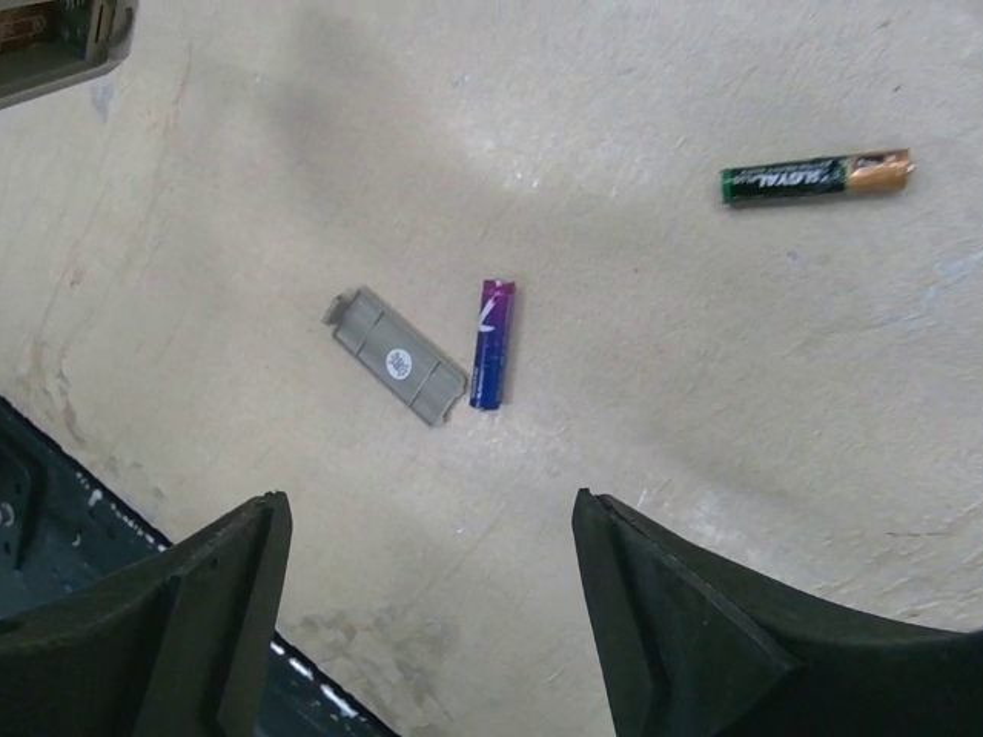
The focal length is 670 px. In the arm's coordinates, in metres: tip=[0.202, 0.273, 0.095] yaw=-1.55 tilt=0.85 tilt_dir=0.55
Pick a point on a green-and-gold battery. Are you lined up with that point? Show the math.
Green-and-gold battery: at (874, 172)
Where the gripper would land if lowered vertically: (560, 434)
Offset right in the image ≈ 0.084 m
Offset up in the image ≈ 0.075 m
Image right, in the arm's axes = (cos(yaw), sin(yaw)) = (cos(-1.55), sin(-1.55)) = (0.021, -1.000)
Image up, in the arm's axes = (-sin(yaw), cos(yaw)) = (1.000, 0.021)
Move = offset right * image right + offset up * image up = 0.084 * (0.021, -1.000) + 0.075 * (1.000, 0.021) = (0.077, -0.082) m
New position = tip + move = (0.202, 0.273) + (0.077, -0.082) = (0.279, 0.191) m
Length of the move = sqrt(0.077^2 + (-0.082)^2) = 0.112 m
Lined up (within 0.02 m)? 0.112 >= 0.02, so no
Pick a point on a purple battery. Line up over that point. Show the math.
Purple battery: at (498, 290)
Where the gripper would land if lowered vertically: (560, 434)
Offset right in the image ≈ -0.018 m
Offset up in the image ≈ 0.047 m
Image right, in the arm's axes = (cos(yaw), sin(yaw)) = (cos(-1.55), sin(-1.55)) = (0.021, -1.000)
Image up, in the arm's axes = (-sin(yaw), cos(yaw)) = (1.000, 0.021)
Move = offset right * image right + offset up * image up = -0.018 * (0.021, -1.000) + 0.047 * (1.000, 0.021) = (0.047, 0.019) m
New position = tip + move = (0.202, 0.273) + (0.047, 0.019) = (0.249, 0.292) m
Length of the move = sqrt(0.047^2 + 0.019^2) = 0.051 m
Lined up to begin with (within 0.02 m)? 0.051 >= 0.02, so no
